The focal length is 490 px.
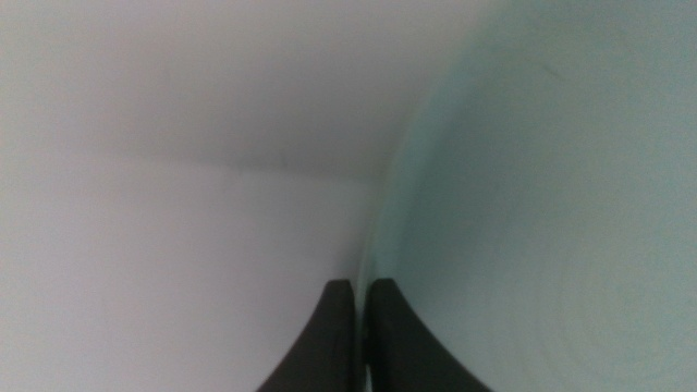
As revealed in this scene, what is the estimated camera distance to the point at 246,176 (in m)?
0.124

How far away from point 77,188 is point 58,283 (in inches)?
0.92

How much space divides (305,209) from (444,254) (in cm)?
3.8

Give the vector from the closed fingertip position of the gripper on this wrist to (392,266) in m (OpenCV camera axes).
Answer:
(0.008, -0.013, 0.008)

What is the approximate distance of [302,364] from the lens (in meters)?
0.082

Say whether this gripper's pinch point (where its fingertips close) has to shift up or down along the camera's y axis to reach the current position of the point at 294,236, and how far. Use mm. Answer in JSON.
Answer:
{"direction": "up", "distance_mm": 21}

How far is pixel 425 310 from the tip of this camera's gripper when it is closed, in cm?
1.9

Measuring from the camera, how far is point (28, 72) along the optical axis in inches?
4.39

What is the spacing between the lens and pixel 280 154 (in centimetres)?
12.5

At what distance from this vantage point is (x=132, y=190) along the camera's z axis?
0.119m

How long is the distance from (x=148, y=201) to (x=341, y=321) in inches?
2.27

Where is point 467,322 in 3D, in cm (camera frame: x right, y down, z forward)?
(3.2, 3.4, 13.2)

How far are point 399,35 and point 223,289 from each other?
0.259 feet

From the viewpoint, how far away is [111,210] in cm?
11.9

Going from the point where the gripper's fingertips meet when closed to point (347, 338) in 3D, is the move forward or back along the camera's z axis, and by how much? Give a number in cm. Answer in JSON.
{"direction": "back", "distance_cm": 2.4}

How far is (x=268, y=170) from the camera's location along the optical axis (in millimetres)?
125

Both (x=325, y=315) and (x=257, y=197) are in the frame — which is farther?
(x=257, y=197)

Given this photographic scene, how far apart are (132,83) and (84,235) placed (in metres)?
0.038

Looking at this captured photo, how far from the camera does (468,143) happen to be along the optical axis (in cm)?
12.6

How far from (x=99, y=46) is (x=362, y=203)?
0.238 ft

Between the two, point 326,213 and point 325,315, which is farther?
point 326,213

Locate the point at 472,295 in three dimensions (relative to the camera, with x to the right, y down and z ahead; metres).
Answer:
(0.033, 0.026, 0.131)

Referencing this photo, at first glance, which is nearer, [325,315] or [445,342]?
[325,315]

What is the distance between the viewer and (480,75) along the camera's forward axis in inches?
4.90

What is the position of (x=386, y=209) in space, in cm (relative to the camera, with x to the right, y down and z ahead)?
(1.0, 0.3, 12.9)
